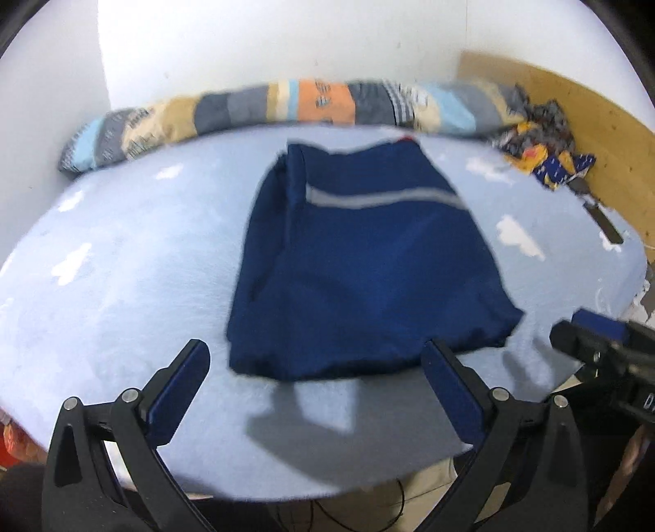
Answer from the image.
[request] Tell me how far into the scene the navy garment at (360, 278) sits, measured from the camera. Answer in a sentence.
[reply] It's about 24.1 cm away.
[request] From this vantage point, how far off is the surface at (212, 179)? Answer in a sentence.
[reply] That's 43.9 cm.
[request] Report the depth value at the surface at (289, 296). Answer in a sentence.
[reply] The camera is 22.8 cm from the surface at (289, 296).
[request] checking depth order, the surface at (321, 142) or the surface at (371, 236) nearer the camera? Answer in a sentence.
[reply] The surface at (371, 236) sits closer.
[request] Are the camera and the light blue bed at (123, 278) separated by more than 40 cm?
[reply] no
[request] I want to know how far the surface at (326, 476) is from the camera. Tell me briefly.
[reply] Roughly 13.9 cm.
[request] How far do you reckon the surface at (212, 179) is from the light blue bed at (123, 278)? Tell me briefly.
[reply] About 26.0 cm apart.
